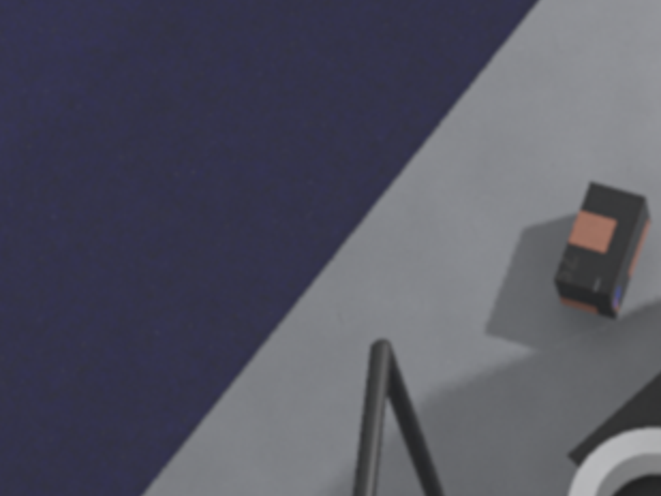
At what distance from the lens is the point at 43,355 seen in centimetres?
261.5

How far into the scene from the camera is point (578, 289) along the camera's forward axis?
5.073ft

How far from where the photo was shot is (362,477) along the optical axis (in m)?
1.160

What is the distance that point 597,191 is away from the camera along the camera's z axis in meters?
1.564

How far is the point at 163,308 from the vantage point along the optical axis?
260.6 cm
